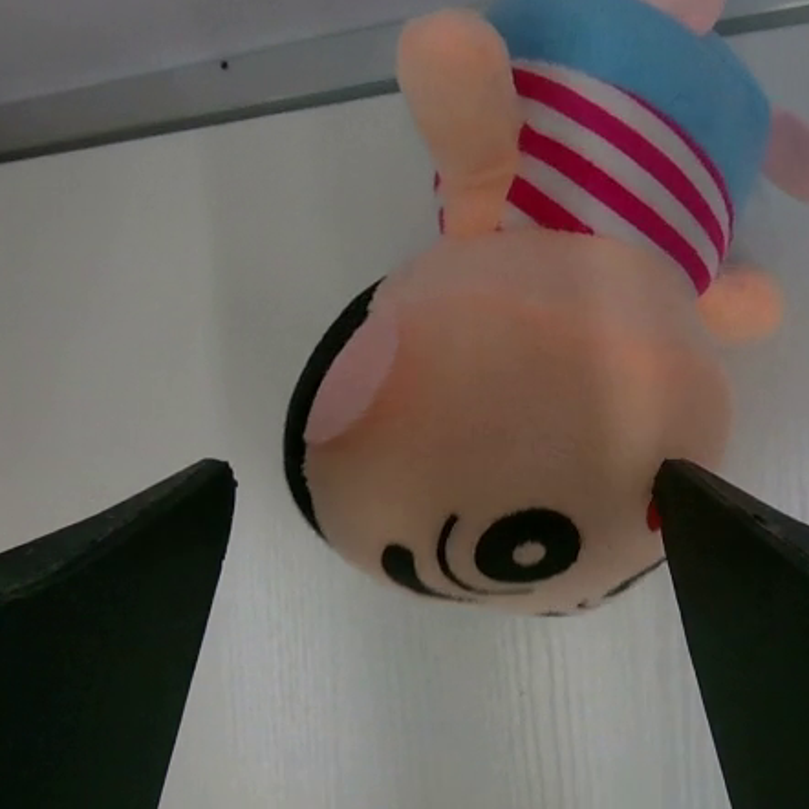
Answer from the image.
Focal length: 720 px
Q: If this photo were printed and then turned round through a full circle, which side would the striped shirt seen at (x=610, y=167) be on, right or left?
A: right
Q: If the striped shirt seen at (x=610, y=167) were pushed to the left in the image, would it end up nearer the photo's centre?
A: yes
